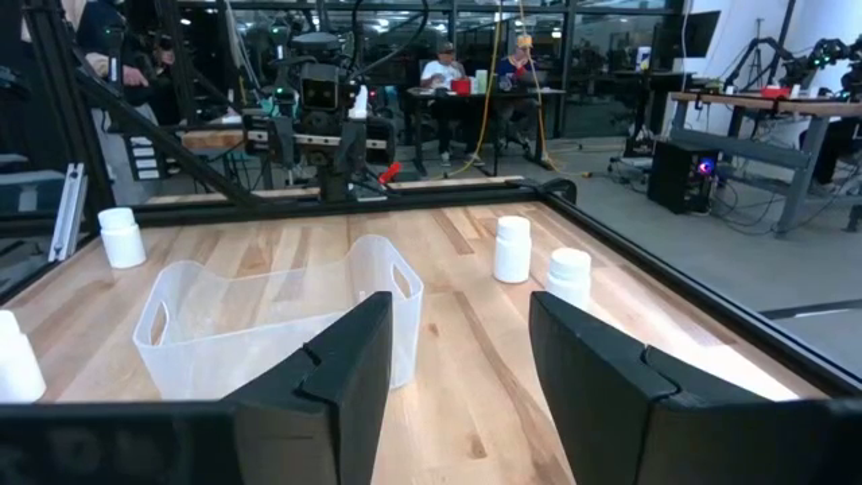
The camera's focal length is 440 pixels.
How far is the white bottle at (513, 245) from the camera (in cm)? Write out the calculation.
Real span ≈ 7.8 cm
Endpoints: (510, 282), (516, 217)
Span in pixels = √((516 − 510)² + (282 − 217)²) = 65 px
Depth = focal length × real span ÷ span in pixels = 440 × 7.8 ÷ 65 = 52.8 cm
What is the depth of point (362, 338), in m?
0.078
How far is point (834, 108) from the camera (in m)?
2.455
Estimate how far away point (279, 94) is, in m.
0.536
